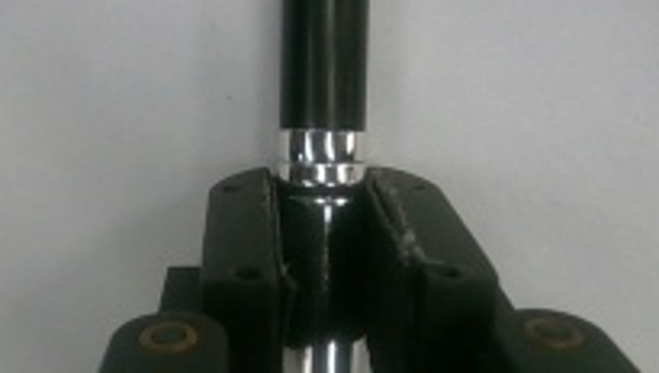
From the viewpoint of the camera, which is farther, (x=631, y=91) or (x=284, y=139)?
(x=631, y=91)

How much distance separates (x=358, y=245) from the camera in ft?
0.292

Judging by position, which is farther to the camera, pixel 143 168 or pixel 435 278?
pixel 143 168

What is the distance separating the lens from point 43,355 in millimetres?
106

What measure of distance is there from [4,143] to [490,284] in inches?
2.90

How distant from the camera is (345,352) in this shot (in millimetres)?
89

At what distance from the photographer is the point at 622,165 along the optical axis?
11.1cm

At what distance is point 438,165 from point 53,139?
58mm

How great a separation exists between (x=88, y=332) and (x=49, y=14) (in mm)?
49

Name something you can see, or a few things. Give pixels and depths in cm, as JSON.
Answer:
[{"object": "makeup brush", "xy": [326, 59], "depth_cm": 8.5}]

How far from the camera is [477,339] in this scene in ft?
0.245

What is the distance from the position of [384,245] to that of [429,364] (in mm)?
15

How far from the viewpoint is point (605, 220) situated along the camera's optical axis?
0.366 ft

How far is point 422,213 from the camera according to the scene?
85mm

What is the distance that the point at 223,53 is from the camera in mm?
104

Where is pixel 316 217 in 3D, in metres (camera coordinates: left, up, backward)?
(0.002, -0.004, -0.086)

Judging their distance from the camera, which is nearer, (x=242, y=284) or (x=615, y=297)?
(x=242, y=284)

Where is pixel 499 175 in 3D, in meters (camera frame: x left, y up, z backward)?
(-0.026, 0.001, -0.110)
